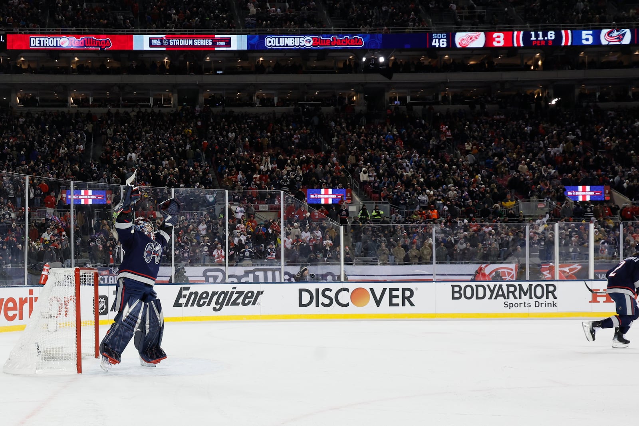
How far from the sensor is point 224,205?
14.6 meters

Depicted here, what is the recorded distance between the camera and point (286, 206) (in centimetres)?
1493

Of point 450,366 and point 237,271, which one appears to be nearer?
point 450,366

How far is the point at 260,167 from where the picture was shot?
2559 cm

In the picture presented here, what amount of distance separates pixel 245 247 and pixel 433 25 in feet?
80.1

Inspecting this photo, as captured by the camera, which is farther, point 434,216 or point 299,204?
point 434,216

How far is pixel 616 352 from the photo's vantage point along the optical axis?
396 inches

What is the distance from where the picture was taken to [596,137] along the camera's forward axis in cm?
2956

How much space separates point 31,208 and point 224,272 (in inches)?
160

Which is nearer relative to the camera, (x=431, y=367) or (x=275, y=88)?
(x=431, y=367)

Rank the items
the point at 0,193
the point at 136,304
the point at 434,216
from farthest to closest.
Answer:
the point at 434,216 → the point at 0,193 → the point at 136,304

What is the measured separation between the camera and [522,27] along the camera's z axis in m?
33.4

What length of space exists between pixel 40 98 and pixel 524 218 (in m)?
24.9

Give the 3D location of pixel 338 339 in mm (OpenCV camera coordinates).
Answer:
(309, 2110, 11469)

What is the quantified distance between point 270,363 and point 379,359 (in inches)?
57.5

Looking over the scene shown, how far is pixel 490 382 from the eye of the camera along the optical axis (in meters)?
7.52

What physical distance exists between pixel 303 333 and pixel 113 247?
4.30 metres

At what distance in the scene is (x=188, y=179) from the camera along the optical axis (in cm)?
2419

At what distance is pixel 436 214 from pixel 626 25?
18.3 metres

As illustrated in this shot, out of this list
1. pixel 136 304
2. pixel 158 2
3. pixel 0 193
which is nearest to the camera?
pixel 136 304

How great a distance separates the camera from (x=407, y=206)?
22906mm

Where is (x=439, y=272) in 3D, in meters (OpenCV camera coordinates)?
(2.71, 1.33, 15.55)

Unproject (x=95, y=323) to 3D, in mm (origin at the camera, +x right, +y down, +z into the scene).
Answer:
(-2845, 1403, 8758)
